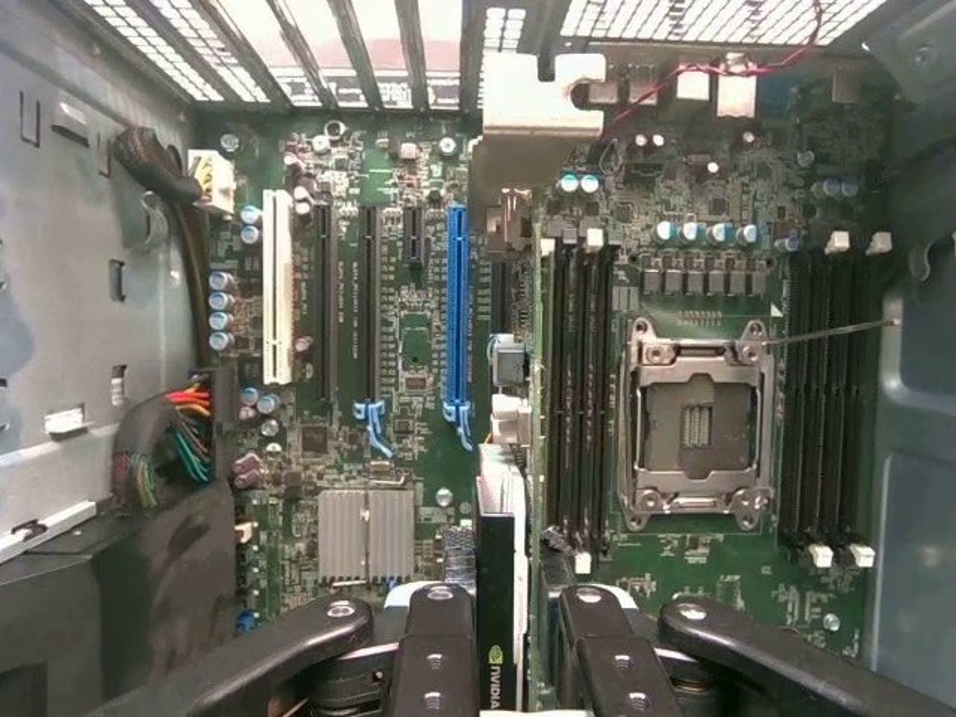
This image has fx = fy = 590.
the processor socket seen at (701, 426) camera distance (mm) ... 283
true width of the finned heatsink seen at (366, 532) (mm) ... 45
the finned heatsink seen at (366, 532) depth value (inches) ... 10.9
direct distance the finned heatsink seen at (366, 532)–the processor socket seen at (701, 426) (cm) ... 16.8
